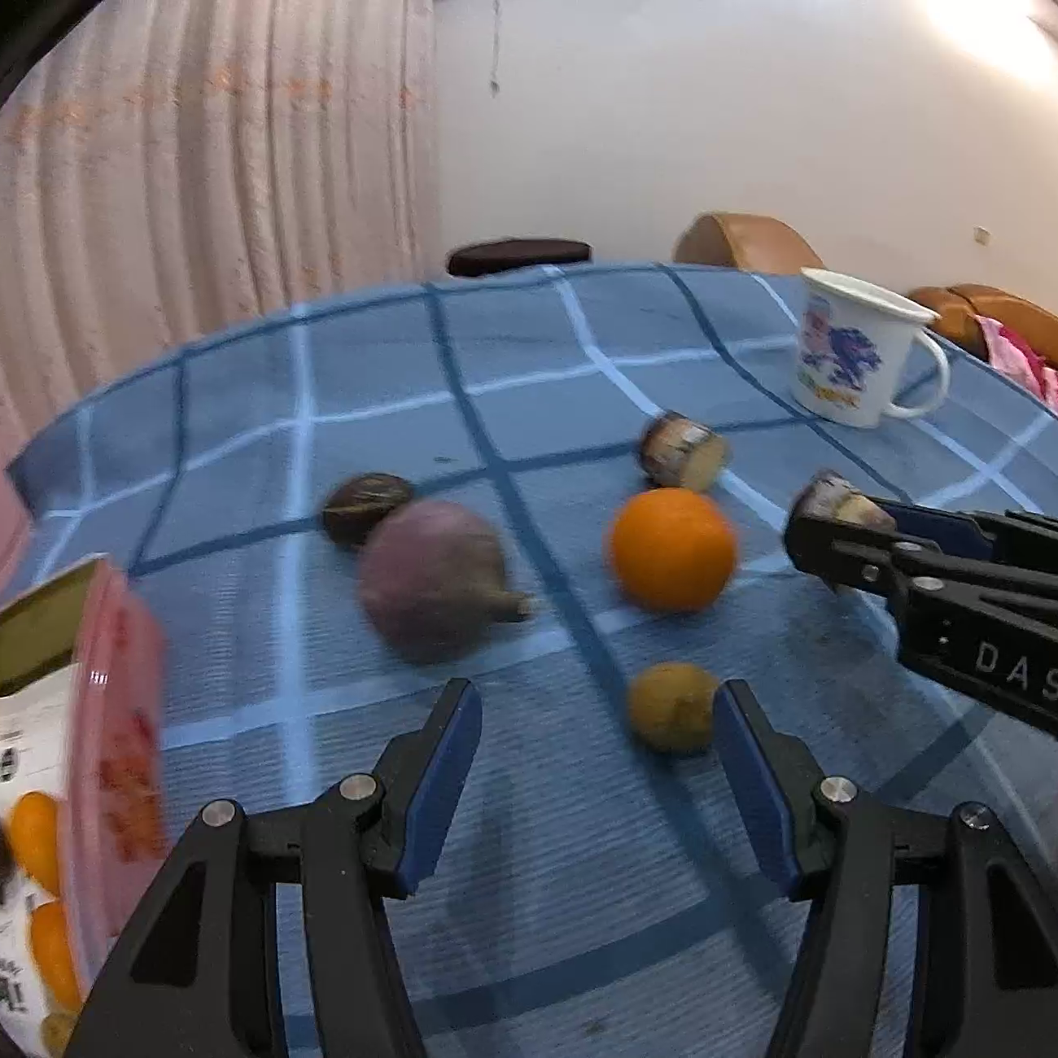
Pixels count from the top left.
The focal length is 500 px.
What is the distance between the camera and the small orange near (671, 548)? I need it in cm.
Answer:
16.2 centimetres.
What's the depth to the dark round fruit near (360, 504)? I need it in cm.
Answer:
18.3 centimetres.
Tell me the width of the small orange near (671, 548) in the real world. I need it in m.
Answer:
0.045 metres.
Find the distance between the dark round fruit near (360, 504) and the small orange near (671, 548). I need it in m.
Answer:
0.122 metres.
